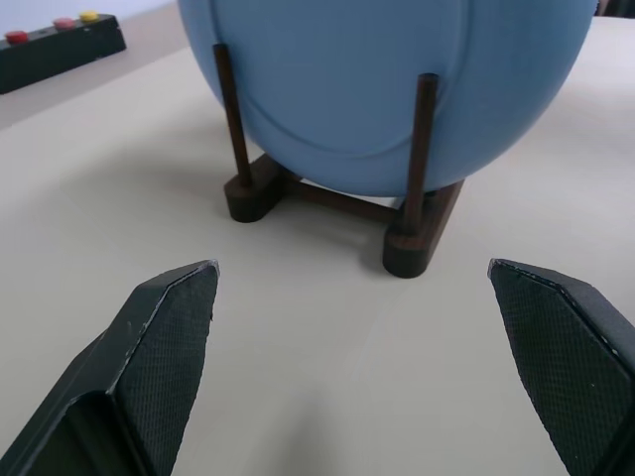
Seen from the camera, the spot at (439, 121) lies at a depth of 0.16 m.
In camera coordinates, the spot at (549, 416) has a depth of 0.08 m.
The straight-line distance between the spot at (119, 327) and the spot at (439, 121) is 0.14 m.
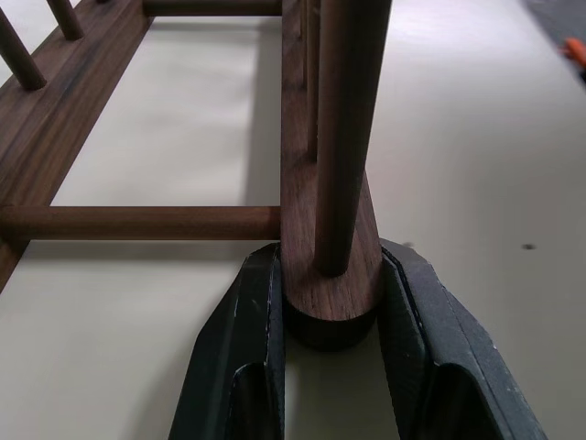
Seen from the camera, the spot at (143, 123) lies at a depth of 0.16 m.
In camera coordinates, the wooden dish rack at pixel (320, 230) has a depth of 0.07 m.
The straight-line distance between the spot at (515, 32) and the wooden dish rack at pixel (320, 230) is 0.24 m.
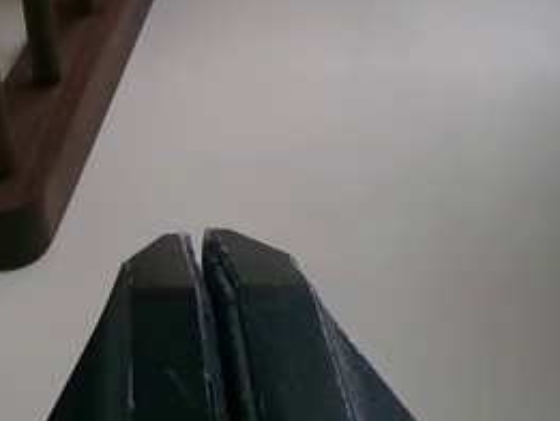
Seen from the camera, the spot at (202, 295) lies at a depth of 0.08 m.
In camera coordinates, the spot at (237, 123) has a depth of 0.25 m.
The straight-line distance between the spot at (202, 295) and the spot at (387, 84) is 0.19 m.
